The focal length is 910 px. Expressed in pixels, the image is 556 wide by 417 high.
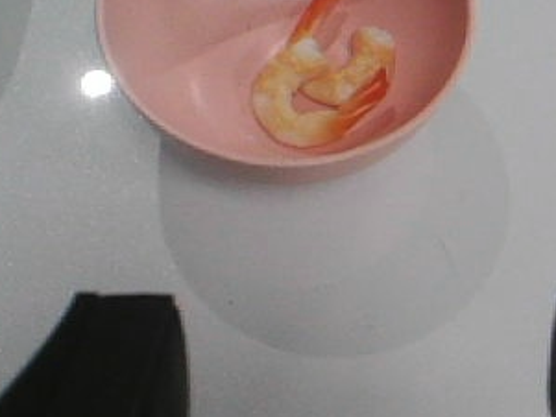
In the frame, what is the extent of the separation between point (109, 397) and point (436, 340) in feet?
0.81

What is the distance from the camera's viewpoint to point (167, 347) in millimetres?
107

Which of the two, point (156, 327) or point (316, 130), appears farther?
point (316, 130)

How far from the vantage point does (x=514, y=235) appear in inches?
13.51

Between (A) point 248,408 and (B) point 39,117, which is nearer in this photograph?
(A) point 248,408

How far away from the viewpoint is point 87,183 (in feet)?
1.17

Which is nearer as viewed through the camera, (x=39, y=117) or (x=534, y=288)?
(x=534, y=288)

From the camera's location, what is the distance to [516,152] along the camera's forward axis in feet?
1.17

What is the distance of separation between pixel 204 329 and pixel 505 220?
4.71 inches

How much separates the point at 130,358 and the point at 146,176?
26.1 centimetres

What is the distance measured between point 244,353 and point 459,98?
0.13m

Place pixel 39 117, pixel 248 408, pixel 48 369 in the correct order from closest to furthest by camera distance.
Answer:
pixel 48 369 → pixel 248 408 → pixel 39 117

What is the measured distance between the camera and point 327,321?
0.33 meters

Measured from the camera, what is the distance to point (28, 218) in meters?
0.35

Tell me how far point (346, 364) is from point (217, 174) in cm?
8.9

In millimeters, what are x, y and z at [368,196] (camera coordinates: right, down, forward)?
(35, -5, 351)

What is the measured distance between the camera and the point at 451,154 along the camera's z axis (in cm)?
35.8

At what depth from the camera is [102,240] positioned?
1.134 feet

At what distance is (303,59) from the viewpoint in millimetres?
354

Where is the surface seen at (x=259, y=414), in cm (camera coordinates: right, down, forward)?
(-0.6, 6.9, 31.8)

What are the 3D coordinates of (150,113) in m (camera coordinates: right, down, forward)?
(-0.042, -0.031, 0.300)

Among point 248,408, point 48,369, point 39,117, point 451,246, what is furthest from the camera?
point 39,117
